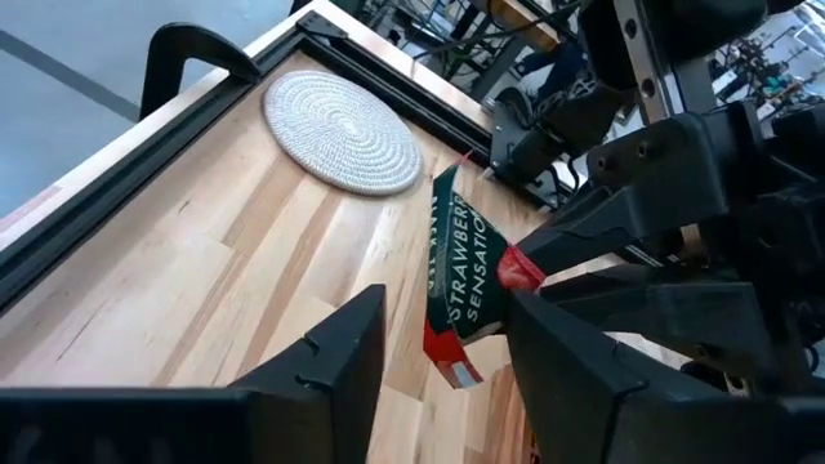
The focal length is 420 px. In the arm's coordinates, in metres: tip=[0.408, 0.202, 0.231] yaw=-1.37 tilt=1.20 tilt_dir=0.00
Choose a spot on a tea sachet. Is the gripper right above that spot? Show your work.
Tea sachet: at (460, 273)
Where the gripper would land: (454, 308)
Error right in the picture ≈ -0.006 m
Error up in the picture ≈ 0.000 m
Picture right, in the arm's axes = (cos(yaw), sin(yaw)) = (cos(-1.37), sin(-1.37)) = (0.199, -0.980)
Picture up, in the arm's axes = (-sin(yaw), cos(yaw)) = (0.980, 0.199)
Move = error right × picture right + error up × picture up = -0.006 × (0.199, -0.980) + 0.000 × (0.980, 0.199) = (-0.001, 0.006) m
New position = tip + move = (0.408, 0.202) + (-0.001, 0.006) = (0.407, 0.208) m
Distance to move = √((-0.001)² + 0.006²) = 0.006 m
Lined up (within 0.02 m)? 0.006 < 0.02, so yes
